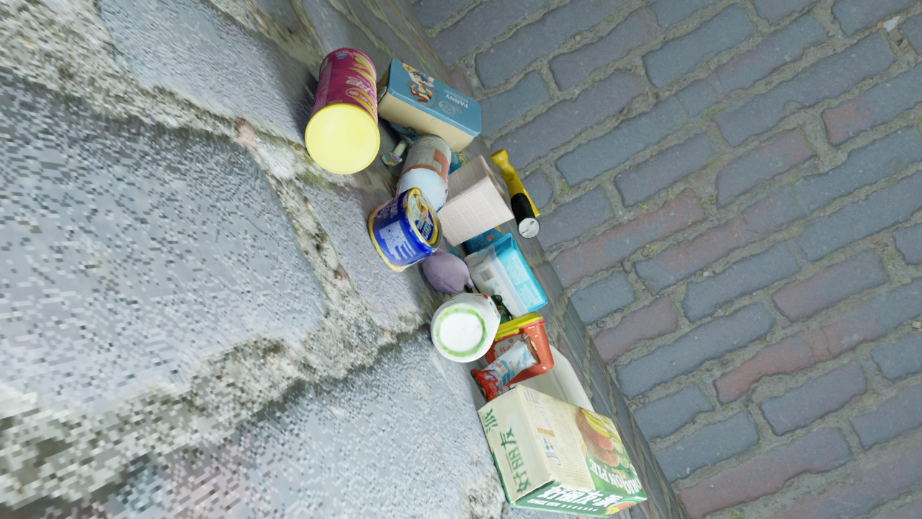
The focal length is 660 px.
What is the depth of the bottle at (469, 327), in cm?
77.8
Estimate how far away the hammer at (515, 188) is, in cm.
104.7
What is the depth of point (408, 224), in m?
0.72
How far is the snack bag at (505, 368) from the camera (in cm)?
81.3
